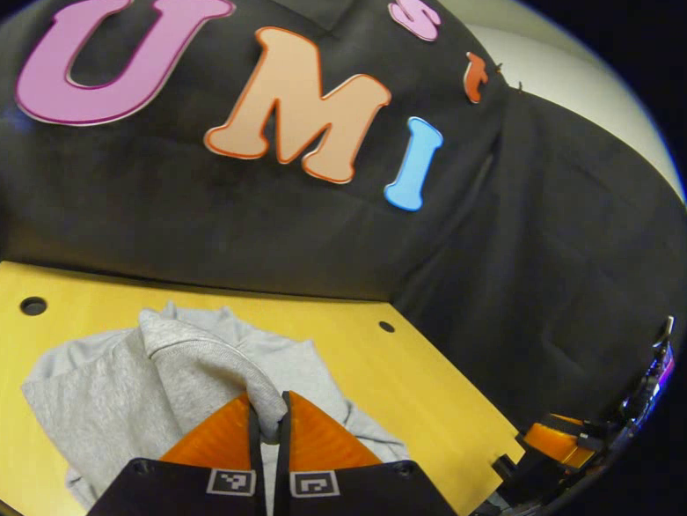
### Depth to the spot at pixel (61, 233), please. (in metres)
~0.292 meters

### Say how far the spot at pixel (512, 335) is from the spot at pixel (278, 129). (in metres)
~0.833 meters

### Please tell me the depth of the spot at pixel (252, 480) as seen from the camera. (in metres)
~0.052 meters

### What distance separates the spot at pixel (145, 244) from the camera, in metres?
~0.398 meters

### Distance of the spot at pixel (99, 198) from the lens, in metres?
~0.312 meters

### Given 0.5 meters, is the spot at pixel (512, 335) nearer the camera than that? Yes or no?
No

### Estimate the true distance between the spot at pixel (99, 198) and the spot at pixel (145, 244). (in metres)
~0.127 meters

